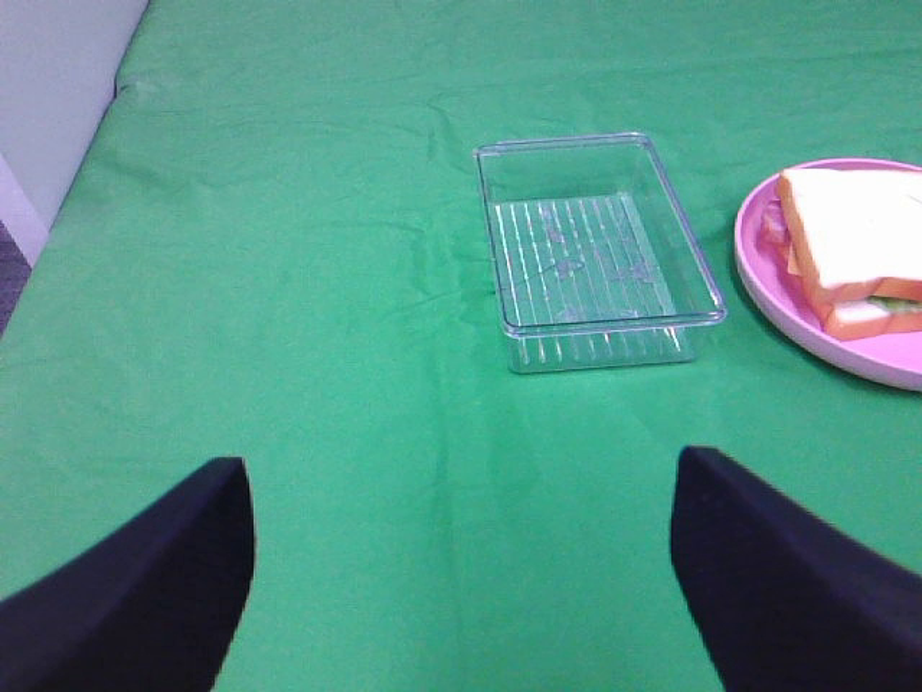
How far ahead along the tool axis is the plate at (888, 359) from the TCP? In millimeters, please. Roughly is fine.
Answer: Approx. 303 mm.
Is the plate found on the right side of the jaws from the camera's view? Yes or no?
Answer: Yes.
